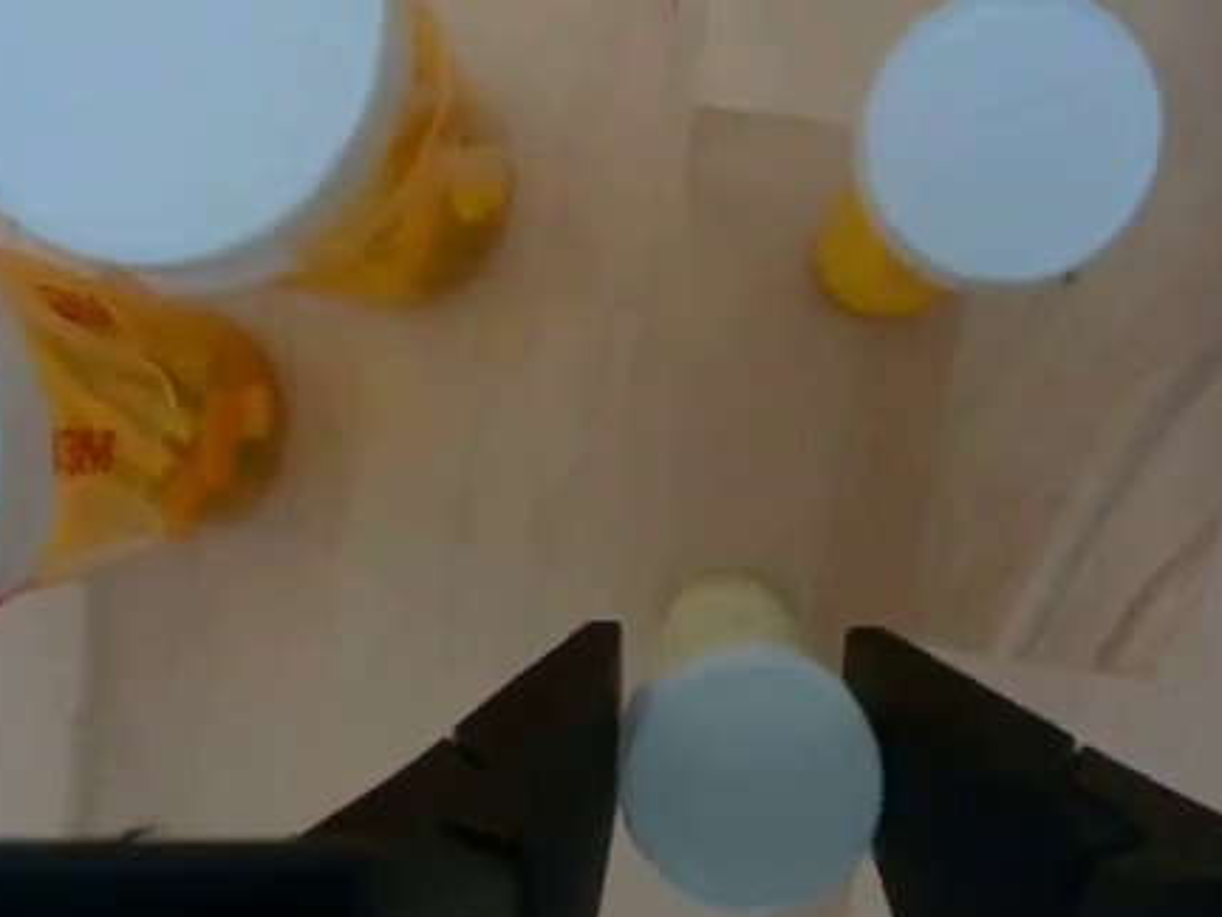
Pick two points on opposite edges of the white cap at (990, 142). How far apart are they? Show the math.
Physical span ≈ 2.5 cm
Edge pixels: (861, 142), (1161, 142)
Span in pixels = 1161 - 861 = 300 px
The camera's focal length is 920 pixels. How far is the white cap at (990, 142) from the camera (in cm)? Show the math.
Depth = focal length * physical span / span in pixels = 920 * 2.5 / 300 = 7.7 cm
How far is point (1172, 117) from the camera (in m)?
0.138
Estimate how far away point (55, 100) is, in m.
0.081
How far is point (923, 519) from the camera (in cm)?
14.7
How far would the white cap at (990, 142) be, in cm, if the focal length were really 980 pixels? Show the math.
Depth = focal length * physical span / span in pixels = 980 * 2.5 / 300 = 8.2 cm
